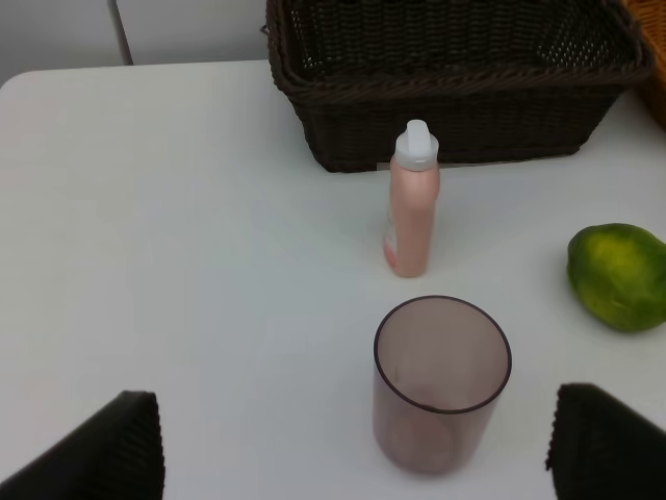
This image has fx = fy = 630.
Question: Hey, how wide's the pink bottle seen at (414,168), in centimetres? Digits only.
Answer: 3.0

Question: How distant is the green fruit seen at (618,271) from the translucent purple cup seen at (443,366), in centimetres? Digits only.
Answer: 13.5

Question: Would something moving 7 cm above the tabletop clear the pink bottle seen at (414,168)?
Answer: No.

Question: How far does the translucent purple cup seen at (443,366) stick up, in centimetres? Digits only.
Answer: 10.1

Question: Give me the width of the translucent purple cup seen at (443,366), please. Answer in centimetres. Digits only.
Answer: 6.6

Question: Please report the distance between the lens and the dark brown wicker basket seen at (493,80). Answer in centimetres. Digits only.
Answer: 46.5

